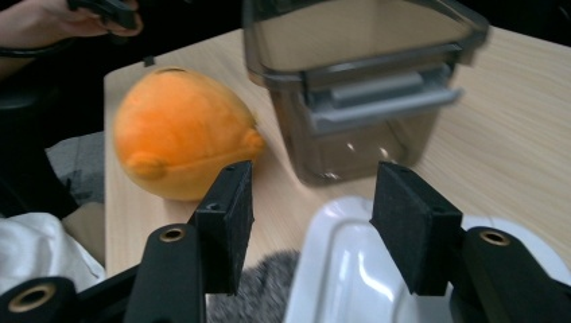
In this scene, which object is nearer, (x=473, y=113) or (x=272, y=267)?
(x=272, y=267)

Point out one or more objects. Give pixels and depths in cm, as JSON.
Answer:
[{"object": "lid", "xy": [350, 269], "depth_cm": 19.0}, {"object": "plush", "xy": [179, 135], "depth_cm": 22.5}, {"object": "bin", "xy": [364, 81], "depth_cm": 18.4}]

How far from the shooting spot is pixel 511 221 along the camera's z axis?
226 millimetres

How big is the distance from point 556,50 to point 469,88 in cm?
14.6

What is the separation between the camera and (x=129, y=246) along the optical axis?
0.867 ft

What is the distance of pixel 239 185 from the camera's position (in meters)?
0.09

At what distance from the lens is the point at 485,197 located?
0.24m

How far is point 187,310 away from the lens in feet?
0.16

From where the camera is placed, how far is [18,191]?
1.648 feet

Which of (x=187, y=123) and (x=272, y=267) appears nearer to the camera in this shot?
(x=272, y=267)

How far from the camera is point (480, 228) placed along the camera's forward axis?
69mm

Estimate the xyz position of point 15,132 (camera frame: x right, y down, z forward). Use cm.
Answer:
(-40.7, -4.5, 43.8)

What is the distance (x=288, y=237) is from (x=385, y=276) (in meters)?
0.09

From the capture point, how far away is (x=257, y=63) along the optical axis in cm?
19.6

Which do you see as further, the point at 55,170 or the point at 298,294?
the point at 55,170

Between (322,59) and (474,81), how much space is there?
19.2 centimetres

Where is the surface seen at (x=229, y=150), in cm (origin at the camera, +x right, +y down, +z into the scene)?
(-4.5, -1.0, 24.0)
